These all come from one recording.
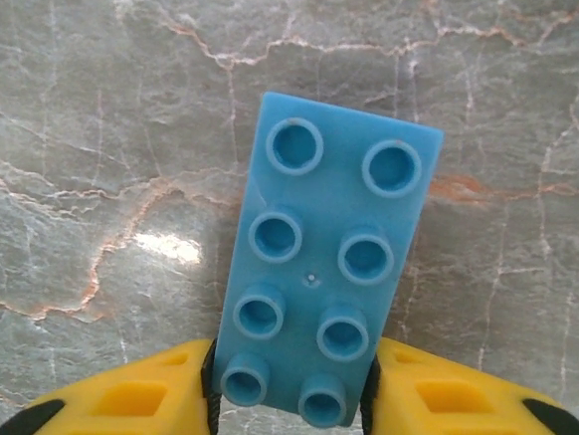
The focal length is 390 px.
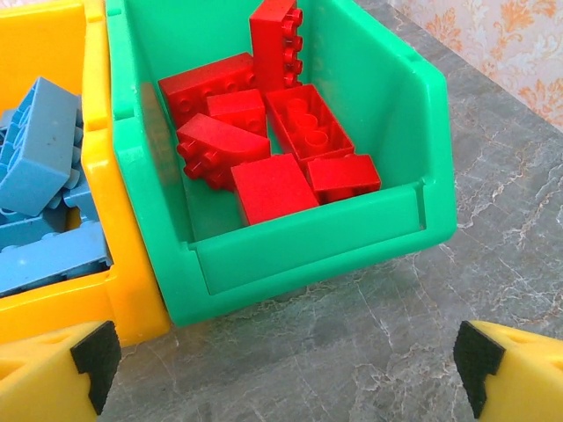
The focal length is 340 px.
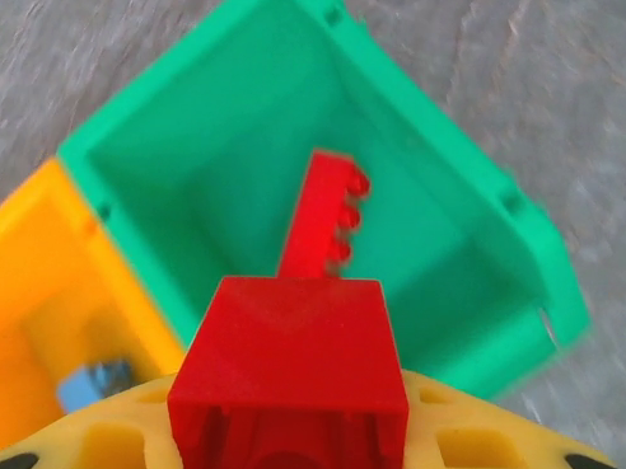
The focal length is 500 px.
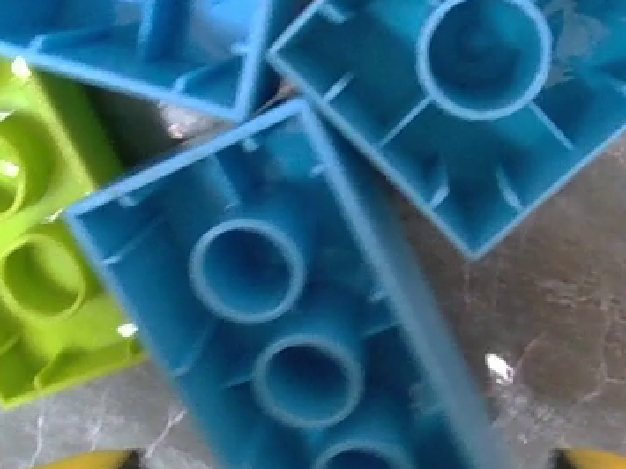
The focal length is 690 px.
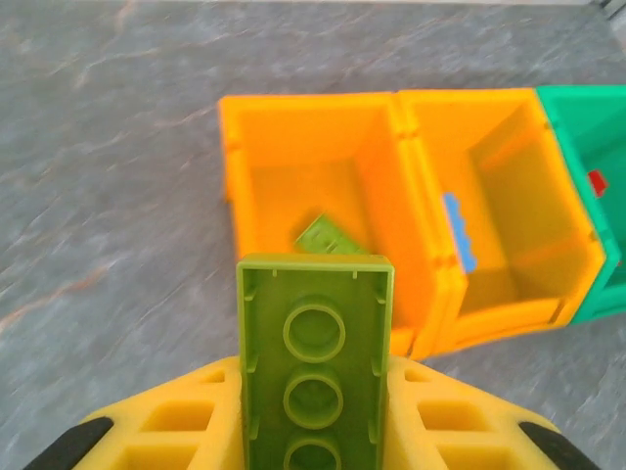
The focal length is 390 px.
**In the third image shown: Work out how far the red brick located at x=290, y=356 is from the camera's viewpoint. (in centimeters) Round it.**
7

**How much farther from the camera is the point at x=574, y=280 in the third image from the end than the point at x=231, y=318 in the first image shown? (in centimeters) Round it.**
9

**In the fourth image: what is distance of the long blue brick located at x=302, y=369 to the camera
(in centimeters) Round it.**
9

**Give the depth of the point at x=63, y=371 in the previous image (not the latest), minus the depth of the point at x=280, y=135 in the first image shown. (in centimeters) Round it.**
4

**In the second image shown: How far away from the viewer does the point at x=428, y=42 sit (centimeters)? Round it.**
30

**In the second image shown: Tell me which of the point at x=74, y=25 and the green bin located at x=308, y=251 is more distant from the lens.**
point at x=74, y=25

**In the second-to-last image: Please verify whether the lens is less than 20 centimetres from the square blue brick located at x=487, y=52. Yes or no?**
yes

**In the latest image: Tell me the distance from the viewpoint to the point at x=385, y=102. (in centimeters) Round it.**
26

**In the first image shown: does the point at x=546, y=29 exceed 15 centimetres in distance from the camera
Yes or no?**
no

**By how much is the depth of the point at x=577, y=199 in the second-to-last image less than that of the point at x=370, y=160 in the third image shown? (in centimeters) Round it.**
15

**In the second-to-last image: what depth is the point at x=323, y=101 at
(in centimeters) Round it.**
7

